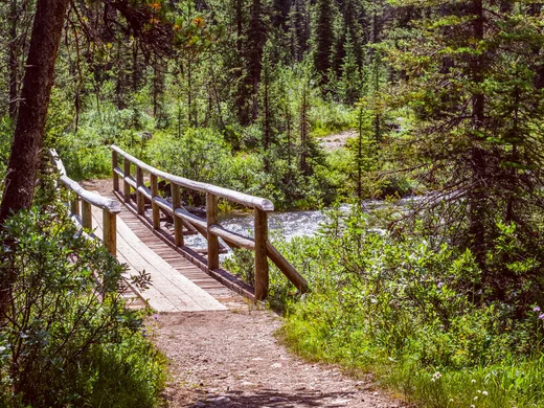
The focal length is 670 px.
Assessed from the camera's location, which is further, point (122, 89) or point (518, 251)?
point (122, 89)

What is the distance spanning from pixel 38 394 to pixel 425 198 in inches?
261

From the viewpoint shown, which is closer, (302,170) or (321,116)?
(302,170)

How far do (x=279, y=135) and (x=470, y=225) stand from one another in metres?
18.5

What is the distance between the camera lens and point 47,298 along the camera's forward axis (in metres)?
4.95

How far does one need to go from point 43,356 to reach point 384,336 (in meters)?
2.77

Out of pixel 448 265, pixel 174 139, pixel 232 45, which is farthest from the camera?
pixel 232 45

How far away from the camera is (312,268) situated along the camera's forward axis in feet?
32.7

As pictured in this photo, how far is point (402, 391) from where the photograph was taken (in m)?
4.64

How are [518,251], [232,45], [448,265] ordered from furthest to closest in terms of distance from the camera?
[232,45] → [518,251] → [448,265]

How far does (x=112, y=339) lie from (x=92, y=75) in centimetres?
306

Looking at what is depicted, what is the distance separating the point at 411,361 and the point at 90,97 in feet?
123

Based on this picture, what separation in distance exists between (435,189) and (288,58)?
63992mm

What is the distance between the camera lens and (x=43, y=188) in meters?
9.71

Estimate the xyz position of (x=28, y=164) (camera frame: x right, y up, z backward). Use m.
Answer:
(-2.02, 0.33, -5.50)

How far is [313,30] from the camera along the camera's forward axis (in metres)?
60.1

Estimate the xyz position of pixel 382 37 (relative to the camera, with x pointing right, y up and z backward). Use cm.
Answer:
(1293, 1955, -7804)

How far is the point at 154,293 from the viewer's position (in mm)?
8738

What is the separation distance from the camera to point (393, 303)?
579 cm

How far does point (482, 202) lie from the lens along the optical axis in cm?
891

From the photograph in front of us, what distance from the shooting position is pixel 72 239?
4.48 meters

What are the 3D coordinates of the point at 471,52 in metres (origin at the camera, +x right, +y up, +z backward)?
(2.61, 1.98, -8.72)

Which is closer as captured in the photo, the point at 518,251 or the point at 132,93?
the point at 518,251
